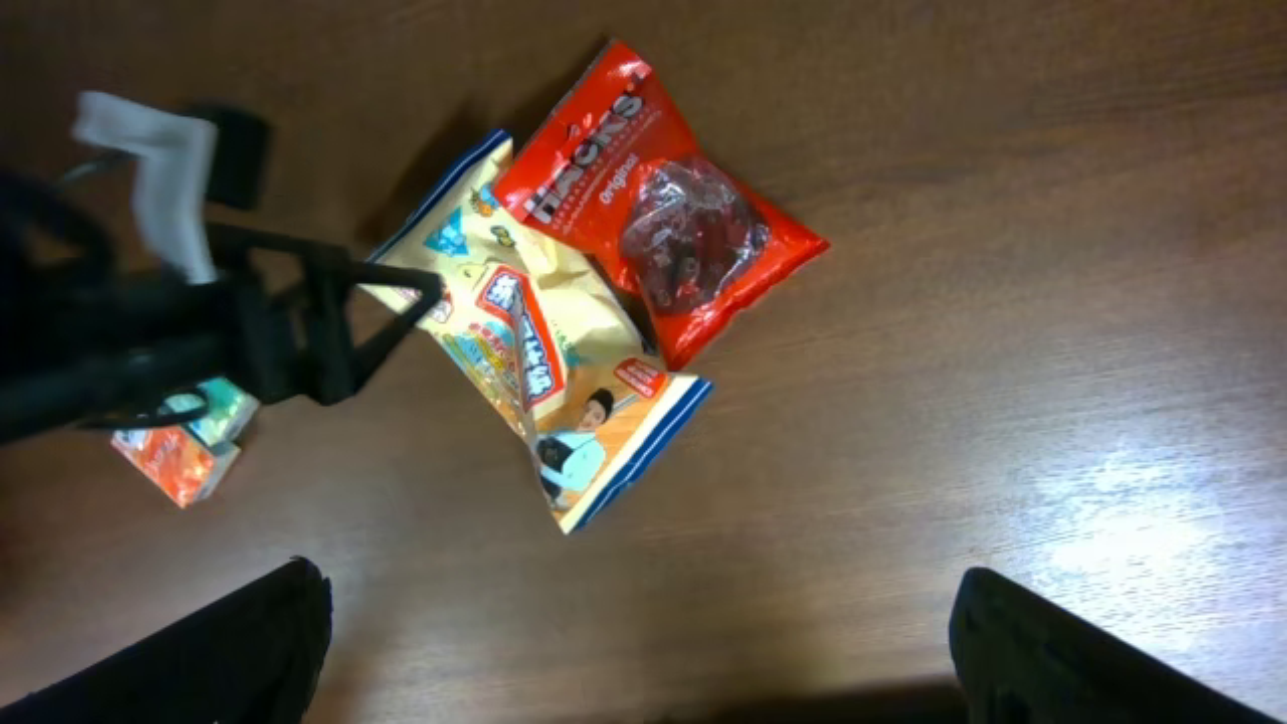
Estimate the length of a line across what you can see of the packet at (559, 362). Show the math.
Real span ≈ 20.5 cm
Edge pixels: (426, 198), (645, 468)
Span in pixels = √((645 - 426)² + (468 - 198)²) = 348 px
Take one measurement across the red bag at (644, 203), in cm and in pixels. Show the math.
Real span ≈ 15.1 cm
Edge pixels: (553, 113), (746, 304)
Span in pixels = √((746 - 553)² + (304 - 113)²) = 272 px
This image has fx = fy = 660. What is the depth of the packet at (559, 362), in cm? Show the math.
Depth = focal length · real span / span in pixels = 660 · 20.5 / 348 = 38.9 cm
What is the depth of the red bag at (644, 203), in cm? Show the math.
Depth = focal length · real span / span in pixels = 660 · 15.1 / 272 = 36.6 cm
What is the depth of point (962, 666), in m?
0.092
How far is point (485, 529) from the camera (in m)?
0.446
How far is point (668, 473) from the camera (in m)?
0.417
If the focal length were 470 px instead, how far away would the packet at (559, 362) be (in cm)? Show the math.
Depth = focal length · real span / span in pixels = 470 · 20.5 / 348 = 27.7 cm
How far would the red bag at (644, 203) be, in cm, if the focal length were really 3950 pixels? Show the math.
Depth = focal length · real span / span in pixels = 3950 · 15.1 / 272 = 219.3 cm
